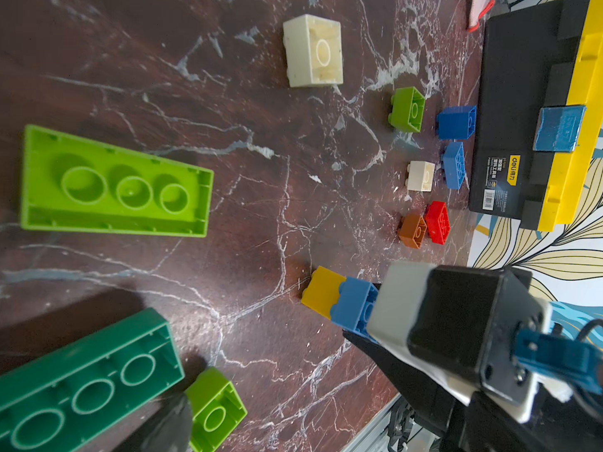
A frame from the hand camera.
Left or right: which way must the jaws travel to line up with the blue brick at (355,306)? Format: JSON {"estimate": "right"}
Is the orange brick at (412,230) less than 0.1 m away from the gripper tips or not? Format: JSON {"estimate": false}
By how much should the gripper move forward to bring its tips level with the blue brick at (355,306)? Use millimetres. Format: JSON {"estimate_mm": 86}
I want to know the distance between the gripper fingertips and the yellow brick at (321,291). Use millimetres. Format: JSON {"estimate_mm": 127}
